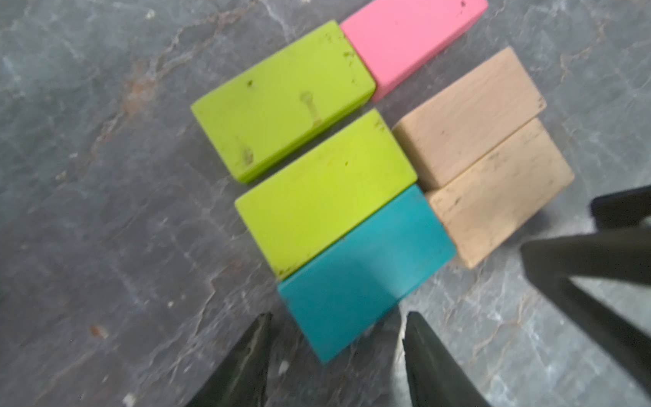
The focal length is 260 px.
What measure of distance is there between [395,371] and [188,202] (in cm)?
10.1

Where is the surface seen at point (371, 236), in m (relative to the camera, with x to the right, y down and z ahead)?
(0.016, 0.011, 0.091)

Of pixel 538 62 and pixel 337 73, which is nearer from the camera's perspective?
pixel 337 73

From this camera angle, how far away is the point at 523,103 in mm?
101

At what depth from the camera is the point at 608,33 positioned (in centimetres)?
12.3

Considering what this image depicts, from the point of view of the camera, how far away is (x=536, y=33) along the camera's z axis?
0.118 meters

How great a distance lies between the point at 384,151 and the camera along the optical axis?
9.3 centimetres

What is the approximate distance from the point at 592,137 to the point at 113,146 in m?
0.211

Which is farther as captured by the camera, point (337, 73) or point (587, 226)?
point (587, 226)

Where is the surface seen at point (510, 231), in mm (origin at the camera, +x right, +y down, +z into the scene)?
(71, 10, 97)

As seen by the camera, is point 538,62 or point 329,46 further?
point 538,62

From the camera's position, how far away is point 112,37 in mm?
99

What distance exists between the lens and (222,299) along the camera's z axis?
10.0cm

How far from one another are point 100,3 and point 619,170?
24.1 cm

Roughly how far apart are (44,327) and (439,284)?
14.4cm

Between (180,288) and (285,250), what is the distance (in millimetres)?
43

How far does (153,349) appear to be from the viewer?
97 mm

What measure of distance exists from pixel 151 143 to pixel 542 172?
0.154 metres

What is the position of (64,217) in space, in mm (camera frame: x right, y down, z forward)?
(-93, 4, 96)

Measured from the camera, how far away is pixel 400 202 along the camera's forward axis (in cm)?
9.3

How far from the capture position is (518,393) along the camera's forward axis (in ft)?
0.358
